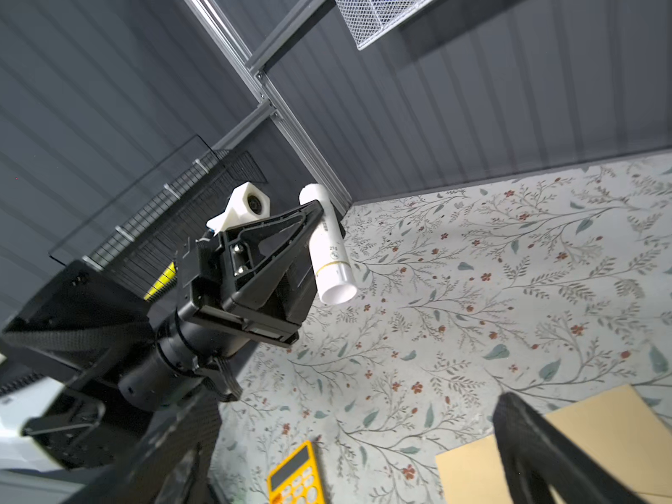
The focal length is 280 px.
Sorting objects by depth in ascending order, with depth measured from the camera, which comes last, the yellow calculator seen at (294, 477) or the white glue-stick tube seen at (330, 248)?
the yellow calculator
Pulled directly away from the camera, would the white glue-stick tube seen at (330, 248) lead the way ahead of the yellow calculator seen at (294, 477)?
no
Suppose the picture is rotated 360 degrees. Which side of the gripper would the yellow calculator seen at (294, 477) then be on, left or right?
left
